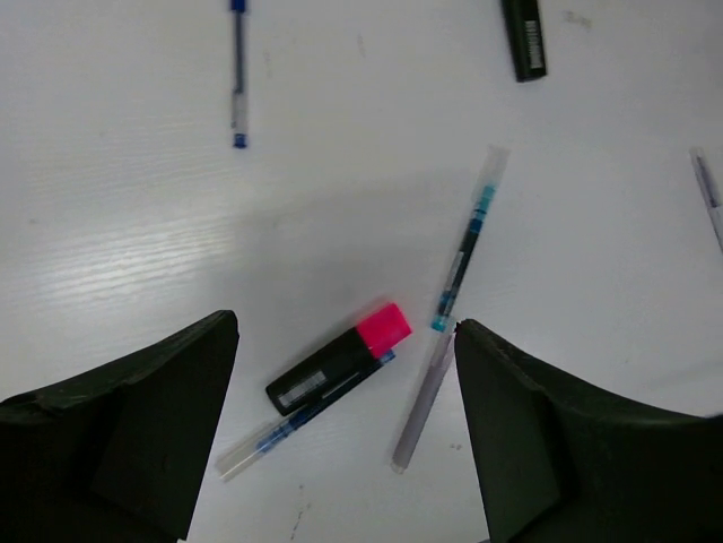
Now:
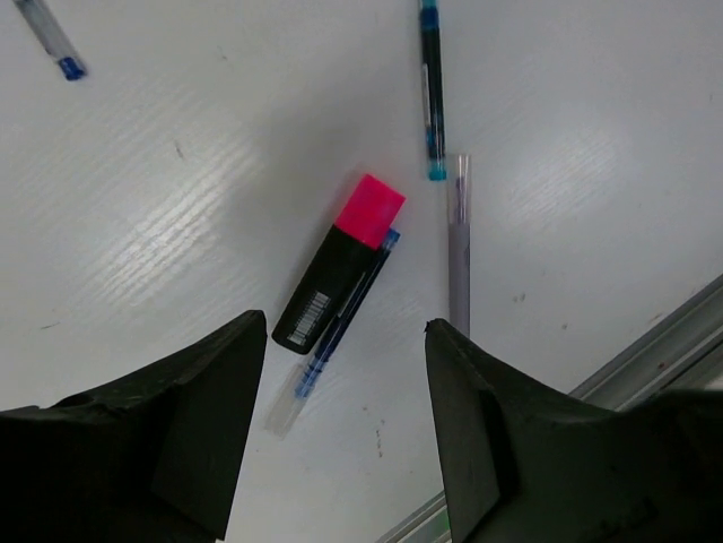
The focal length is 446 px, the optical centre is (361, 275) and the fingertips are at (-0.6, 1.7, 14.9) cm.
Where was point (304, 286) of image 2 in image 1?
[311, 361]
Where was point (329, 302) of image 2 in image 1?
[324, 382]
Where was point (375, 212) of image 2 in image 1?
[388, 331]
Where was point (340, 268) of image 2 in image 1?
[345, 360]
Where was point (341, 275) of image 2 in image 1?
[343, 365]
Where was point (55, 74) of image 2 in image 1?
[227, 139]
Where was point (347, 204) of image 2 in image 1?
[370, 316]
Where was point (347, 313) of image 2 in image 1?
[331, 397]
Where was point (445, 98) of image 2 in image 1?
[464, 279]
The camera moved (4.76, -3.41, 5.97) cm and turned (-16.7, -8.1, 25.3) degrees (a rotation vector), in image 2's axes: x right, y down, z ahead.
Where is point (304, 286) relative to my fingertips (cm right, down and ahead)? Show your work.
In image 1: (311, 361)
Lens distortion: small
With the camera's turn undone = (311, 361) rotated by (16.7, 8.1, -25.3) degrees = (386, 233)
Shift in x = 386 − 304 = 82 px
Pixels from centre = 386 − 361 = 25 px
Depth = (focal length × move right − pixels from centre × move ahead) ÷ shift = (446 × 4.76 − 25 × 5.97) ÷ 82 = (2122.96 − 149.25) ÷ 82 = 1973.71 ÷ 82 = 24.1 cm
Right of the camera = (x − centre x) × depth ÷ focal length = (304 − 361) × 24.1 ÷ 446 = -3.1 cm
Down from the camera = (y − centre y) × depth ÷ focal length = (286 − 275) × 24.1 ÷ 446 = 0.6 cm
Offset = (right, down, depth) − fingertips = (-3.1, 0.6, 24.1) − (-0.6, 1.7, 14.9) = (-2.5, -1.1, 9.2) cm
Between the fingers? no
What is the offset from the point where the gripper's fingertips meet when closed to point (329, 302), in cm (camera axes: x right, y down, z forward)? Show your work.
In image 1: (324, 382)
Lens distortion: small
With the camera's turn undone = (324, 382) rotated by (16.7, 8.1, -25.3) degrees = (406, 246)
Shift in x = 406 − 329 = 77 px
Pixels from centre = 406 − 361 = 45 px
Depth = (focal length × move right − pixels from centre × move ahead) ÷ shift = (446 × 4.76 − 45 × 5.97) ÷ 77 = (2122.96 − 268.65) ÷ 77 = 1854.31 ÷ 77 = 24.1 cm
Right of the camera = (x − centre x) × depth ÷ focal length = (329 − 361) × 24.1 ÷ 446 = -1.7 cm
Down from the camera = (y − centre y) × depth ÷ focal length = (302 − 275) × 24.1 ÷ 446 = 1.5 cm
Offset = (right, down, depth) − fingertips = (-1.7, 1.5, 24.1) − (-0.6, 1.7, 14.9) = (-1.1, -0.2, 9.2) cm
Between the fingers? no
